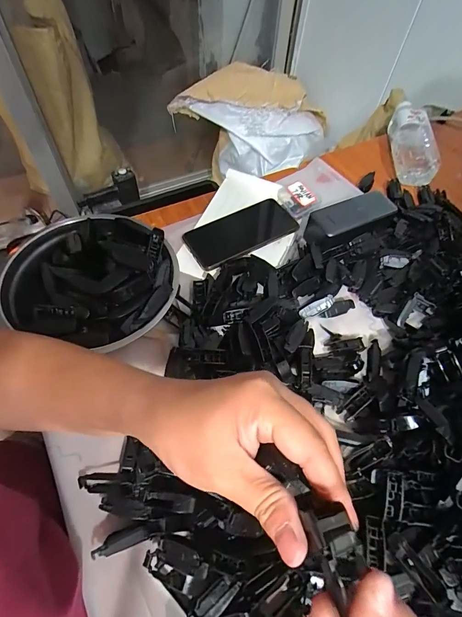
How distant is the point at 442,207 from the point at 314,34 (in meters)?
0.900

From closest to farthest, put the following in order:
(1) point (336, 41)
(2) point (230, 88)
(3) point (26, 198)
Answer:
(2) point (230, 88), (1) point (336, 41), (3) point (26, 198)

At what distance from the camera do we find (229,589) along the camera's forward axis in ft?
0.907

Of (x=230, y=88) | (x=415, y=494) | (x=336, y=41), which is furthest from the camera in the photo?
(x=336, y=41)

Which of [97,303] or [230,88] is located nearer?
[97,303]

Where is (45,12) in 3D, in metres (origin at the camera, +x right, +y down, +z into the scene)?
(-0.571, -0.910, 1.034)

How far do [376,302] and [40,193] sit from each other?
1.396 meters

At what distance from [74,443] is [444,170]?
72.7 cm

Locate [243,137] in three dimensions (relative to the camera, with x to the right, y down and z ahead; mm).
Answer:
(37, -520, 1022)

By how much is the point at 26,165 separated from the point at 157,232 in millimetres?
1136

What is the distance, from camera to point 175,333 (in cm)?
41.7

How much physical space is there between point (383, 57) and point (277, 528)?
5.462 ft

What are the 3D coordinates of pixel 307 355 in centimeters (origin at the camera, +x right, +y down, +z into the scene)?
(8.8, 5.4, 38.8)

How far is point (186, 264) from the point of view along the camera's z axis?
47.8cm

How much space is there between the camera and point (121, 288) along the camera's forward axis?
14.62 inches

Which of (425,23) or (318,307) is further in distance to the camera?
(425,23)

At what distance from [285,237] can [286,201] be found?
72 mm

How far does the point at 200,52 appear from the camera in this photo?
1.183 meters

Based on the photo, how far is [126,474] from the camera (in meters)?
0.330

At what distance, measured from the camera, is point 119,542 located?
0.296 m

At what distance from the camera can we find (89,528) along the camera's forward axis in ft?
1.032

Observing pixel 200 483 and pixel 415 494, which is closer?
pixel 200 483

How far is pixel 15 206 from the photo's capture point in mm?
1432
